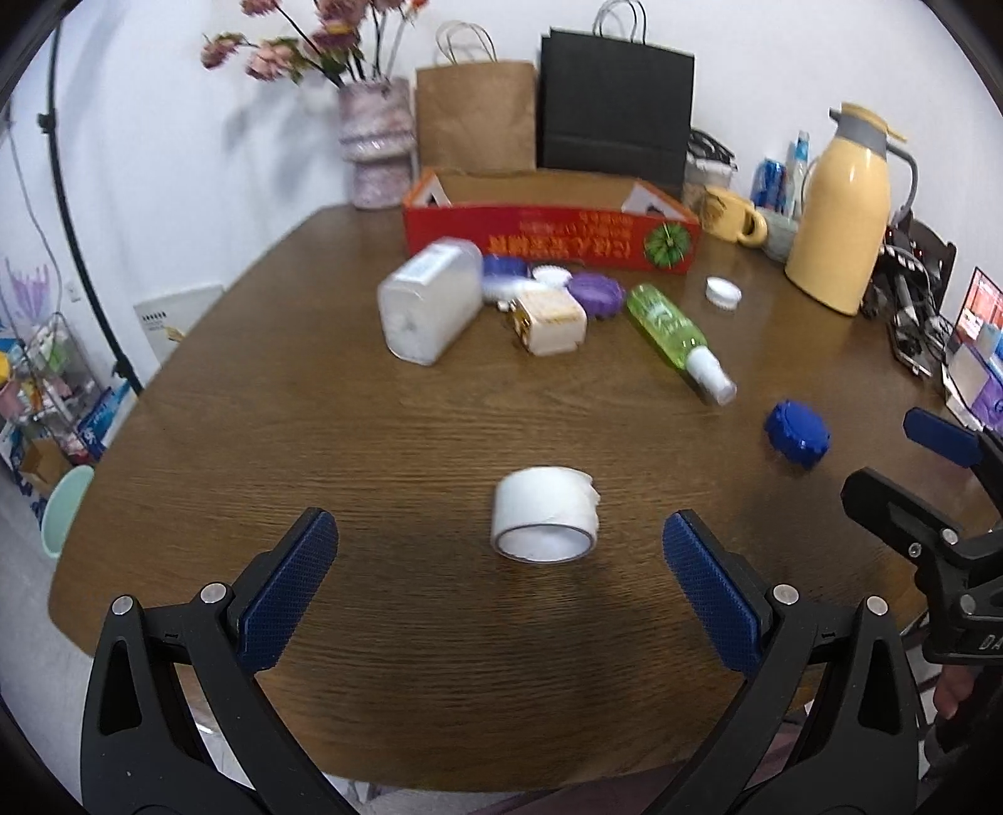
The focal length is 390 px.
Operator: I'm wondering whether the tape roll is less wide than 0.7 inches. Write 1 for yes and 0 for no.
Robot: 0
Operator: Find the distance between the purple ridged cap @ (600, 295) and the camera. Use inches. Leave out the unit.
Robot: 12.2
Operator: Say the depth of the cardboard box @ (551, 216). Use inches. Leave out the unit.
Robot: 13.9
